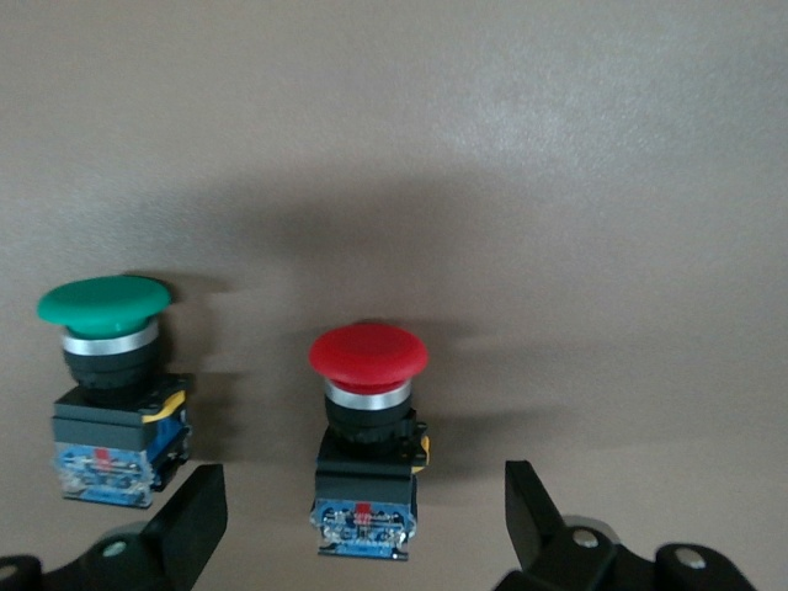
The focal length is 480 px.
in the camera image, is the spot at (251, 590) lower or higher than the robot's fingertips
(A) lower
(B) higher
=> A
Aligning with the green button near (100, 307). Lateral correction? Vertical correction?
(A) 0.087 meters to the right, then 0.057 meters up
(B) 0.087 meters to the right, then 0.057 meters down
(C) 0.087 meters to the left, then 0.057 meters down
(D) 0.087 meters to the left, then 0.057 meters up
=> D
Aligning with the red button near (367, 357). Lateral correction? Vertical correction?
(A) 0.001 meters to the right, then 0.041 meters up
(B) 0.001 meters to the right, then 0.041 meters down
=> A
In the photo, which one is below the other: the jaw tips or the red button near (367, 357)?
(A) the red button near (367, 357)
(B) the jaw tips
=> B
